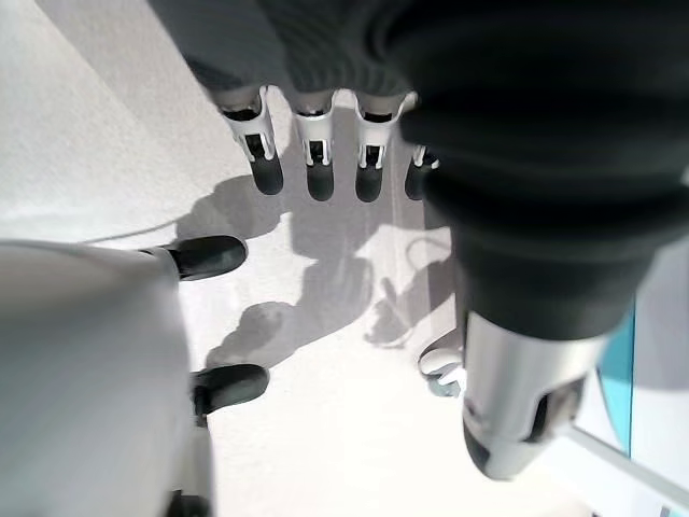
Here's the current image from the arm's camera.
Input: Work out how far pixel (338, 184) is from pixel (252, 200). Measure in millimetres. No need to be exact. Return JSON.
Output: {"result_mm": 171}
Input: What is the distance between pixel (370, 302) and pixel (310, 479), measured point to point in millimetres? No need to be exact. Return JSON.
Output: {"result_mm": 413}
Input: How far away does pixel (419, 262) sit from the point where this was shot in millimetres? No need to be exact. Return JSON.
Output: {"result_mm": 728}
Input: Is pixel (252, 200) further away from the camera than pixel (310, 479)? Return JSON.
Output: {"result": false}
